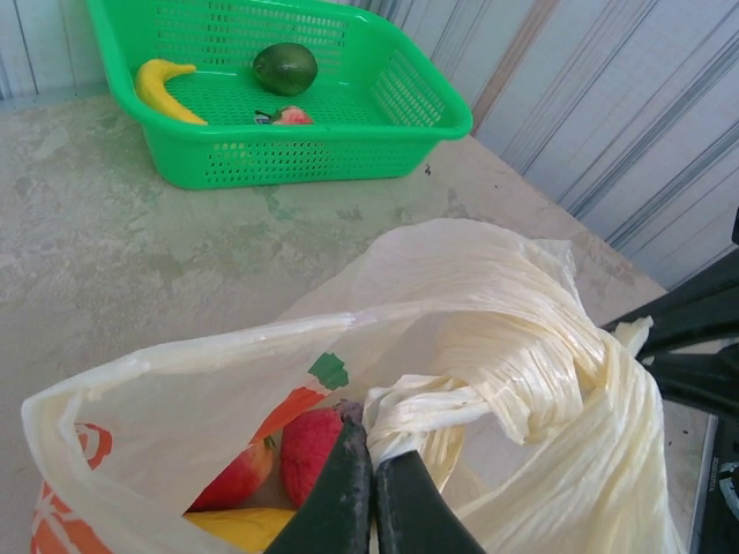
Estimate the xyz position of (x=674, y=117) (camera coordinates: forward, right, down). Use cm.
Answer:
(58.5, 40.7, -20.6)

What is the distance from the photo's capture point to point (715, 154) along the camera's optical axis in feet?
1.892

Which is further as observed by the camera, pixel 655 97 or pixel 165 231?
pixel 655 97

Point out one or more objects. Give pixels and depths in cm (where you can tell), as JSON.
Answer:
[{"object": "yellow fruit", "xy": [237, 529]}, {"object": "red-yellow fruit", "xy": [237, 476], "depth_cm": 27.7}, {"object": "red strawberry", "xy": [306, 450], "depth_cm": 29.4}]

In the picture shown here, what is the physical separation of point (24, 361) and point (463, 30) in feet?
2.318

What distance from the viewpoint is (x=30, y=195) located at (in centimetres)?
37.1

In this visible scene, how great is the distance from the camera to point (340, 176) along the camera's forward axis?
50.4cm

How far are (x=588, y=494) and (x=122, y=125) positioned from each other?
20.02 inches

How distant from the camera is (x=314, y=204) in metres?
0.482

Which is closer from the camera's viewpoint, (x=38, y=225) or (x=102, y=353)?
(x=102, y=353)

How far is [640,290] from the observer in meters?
0.602

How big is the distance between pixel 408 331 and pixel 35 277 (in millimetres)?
334

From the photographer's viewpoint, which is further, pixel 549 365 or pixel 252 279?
pixel 252 279

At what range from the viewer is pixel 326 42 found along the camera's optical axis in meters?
0.602

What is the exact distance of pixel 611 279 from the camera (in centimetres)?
59.3

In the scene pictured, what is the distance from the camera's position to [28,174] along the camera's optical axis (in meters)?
0.382

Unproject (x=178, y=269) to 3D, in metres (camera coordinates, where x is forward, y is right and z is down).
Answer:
(0.377, -0.157, -0.004)

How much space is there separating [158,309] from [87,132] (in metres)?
0.218
